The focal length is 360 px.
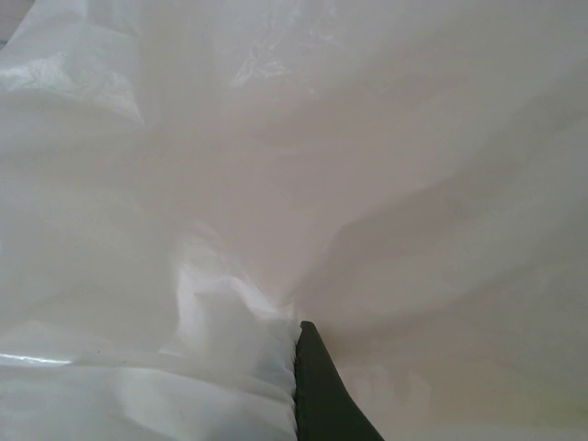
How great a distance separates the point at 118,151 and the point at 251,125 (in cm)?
7.7

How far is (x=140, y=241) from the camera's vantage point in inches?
7.30

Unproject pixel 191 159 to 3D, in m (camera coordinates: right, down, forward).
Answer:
(-0.055, -0.032, 0.197)

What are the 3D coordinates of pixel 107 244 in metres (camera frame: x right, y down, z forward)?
(-0.095, 0.014, 0.185)

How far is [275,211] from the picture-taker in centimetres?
18.7

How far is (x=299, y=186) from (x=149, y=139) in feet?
0.291

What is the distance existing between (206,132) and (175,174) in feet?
0.092

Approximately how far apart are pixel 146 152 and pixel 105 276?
2.73 inches

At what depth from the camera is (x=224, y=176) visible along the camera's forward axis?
0.635 ft

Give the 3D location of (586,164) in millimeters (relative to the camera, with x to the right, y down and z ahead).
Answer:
(129, -23, 157)

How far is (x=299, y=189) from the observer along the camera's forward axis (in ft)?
0.609

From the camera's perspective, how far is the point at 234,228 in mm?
189

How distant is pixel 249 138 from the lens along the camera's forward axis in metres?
0.193

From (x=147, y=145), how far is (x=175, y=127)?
19 millimetres

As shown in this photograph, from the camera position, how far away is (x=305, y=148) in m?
0.188

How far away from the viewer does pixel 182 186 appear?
19.4 cm

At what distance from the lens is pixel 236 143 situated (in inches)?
7.66
